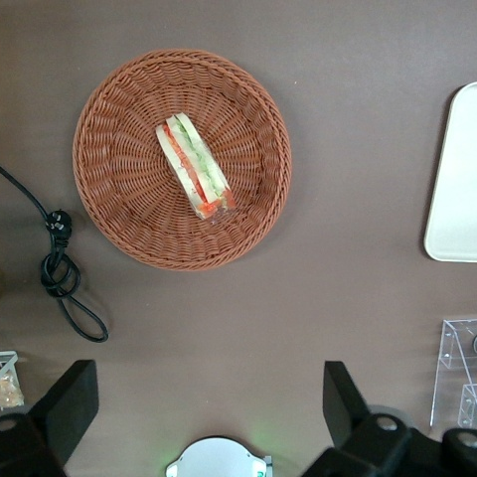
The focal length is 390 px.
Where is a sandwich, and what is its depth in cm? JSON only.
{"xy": [198, 173], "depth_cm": 47.0}
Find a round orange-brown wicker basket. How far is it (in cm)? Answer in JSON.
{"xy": [134, 199], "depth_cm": 57.0}
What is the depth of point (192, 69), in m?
0.496
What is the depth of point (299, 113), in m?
0.552
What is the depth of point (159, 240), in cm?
57.7
